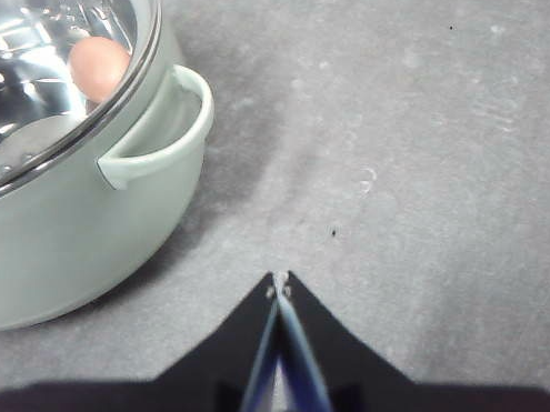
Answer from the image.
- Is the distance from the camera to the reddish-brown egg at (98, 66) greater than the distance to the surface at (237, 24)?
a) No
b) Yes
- a
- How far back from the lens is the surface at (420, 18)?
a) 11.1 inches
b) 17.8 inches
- b
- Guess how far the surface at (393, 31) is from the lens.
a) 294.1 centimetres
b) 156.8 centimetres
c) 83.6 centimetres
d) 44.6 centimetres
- d
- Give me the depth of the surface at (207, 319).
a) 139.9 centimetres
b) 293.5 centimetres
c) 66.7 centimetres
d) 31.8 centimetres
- d
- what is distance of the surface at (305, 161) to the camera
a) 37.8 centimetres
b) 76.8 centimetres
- a
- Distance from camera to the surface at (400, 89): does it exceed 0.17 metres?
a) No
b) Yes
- b
